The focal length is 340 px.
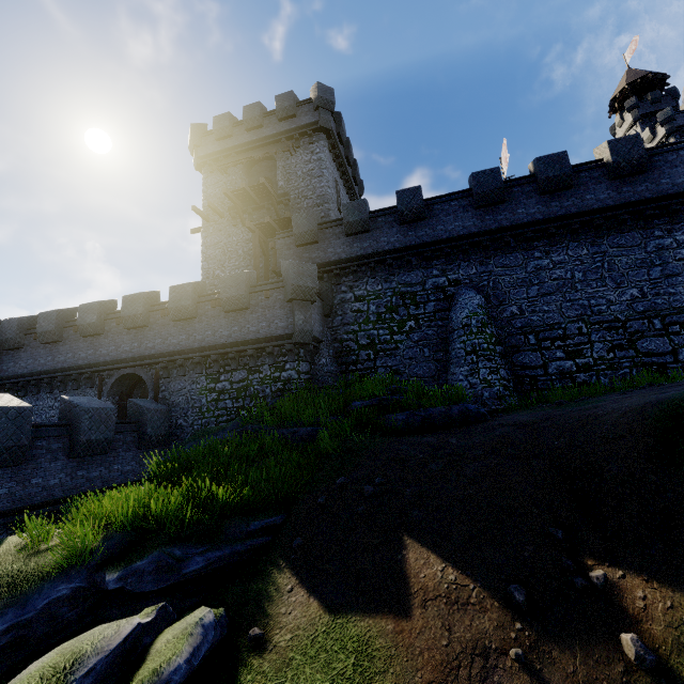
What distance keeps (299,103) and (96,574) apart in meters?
27.9

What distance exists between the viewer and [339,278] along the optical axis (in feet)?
63.1

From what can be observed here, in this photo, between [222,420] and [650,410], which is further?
[222,420]

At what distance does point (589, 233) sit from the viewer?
16359 mm

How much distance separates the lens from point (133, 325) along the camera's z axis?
1808 centimetres

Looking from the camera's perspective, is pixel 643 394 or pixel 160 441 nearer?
pixel 643 394

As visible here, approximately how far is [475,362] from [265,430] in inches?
371

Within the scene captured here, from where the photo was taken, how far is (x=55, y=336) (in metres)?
19.3

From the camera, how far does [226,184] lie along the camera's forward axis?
25219 mm

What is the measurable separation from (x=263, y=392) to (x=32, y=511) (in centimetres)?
873

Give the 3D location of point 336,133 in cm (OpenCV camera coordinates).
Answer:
(-44, -1570, 2570)

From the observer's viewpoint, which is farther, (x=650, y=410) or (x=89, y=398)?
(x=89, y=398)

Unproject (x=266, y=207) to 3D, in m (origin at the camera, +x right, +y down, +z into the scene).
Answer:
(-5.17, -9.20, 23.45)

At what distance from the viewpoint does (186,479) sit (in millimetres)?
8383

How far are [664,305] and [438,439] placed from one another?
1324 centimetres

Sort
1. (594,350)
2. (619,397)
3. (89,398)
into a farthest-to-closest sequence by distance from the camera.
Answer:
(594,350) > (89,398) > (619,397)

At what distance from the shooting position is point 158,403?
55.2 feet

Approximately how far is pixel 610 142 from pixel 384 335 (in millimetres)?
13776

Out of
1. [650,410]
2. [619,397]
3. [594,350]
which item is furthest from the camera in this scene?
[594,350]

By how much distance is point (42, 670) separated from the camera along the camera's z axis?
3652 millimetres

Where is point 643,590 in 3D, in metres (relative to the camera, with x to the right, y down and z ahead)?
(4.14, 3.41, 4.69)

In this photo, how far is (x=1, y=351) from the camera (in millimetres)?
20797

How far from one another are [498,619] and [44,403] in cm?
2442
